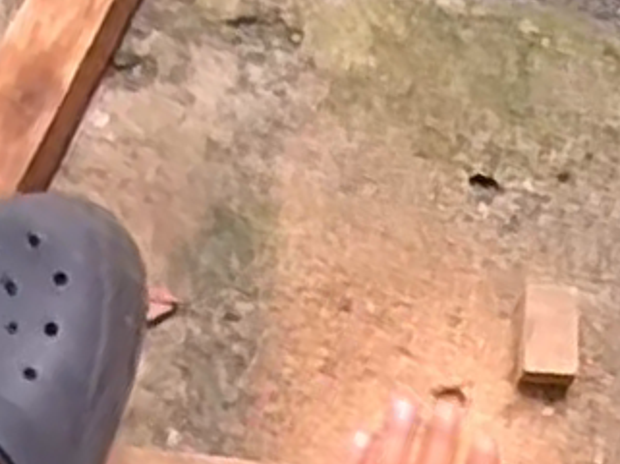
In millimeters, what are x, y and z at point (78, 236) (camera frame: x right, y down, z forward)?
(-114, 3, 641)

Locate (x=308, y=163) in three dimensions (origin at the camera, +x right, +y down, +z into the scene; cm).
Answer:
(-0.1, -4.8, 89.2)

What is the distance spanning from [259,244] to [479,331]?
0.533ft

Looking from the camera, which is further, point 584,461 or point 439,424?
point 584,461

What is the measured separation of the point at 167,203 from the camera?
34.79 inches

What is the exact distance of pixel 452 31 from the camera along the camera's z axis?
3.084 feet

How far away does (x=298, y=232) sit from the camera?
0.873m

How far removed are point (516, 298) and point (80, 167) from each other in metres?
0.315

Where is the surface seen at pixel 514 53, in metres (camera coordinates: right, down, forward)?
(0.152, -0.133, 0.929)

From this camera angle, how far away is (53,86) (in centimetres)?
86.5

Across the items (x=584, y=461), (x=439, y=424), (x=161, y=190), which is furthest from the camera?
(x=161, y=190)

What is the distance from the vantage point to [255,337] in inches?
33.18

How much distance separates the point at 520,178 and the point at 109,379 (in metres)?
0.371

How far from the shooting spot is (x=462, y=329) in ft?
2.746

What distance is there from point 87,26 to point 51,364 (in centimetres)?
34.3

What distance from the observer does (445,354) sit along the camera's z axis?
0.830 m

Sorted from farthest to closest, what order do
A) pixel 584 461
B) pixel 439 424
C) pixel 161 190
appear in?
pixel 161 190, pixel 584 461, pixel 439 424

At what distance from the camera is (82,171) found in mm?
894

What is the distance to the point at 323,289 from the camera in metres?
0.855

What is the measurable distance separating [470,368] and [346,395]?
0.274ft

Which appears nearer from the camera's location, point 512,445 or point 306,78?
point 512,445

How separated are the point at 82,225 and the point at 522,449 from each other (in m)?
0.326
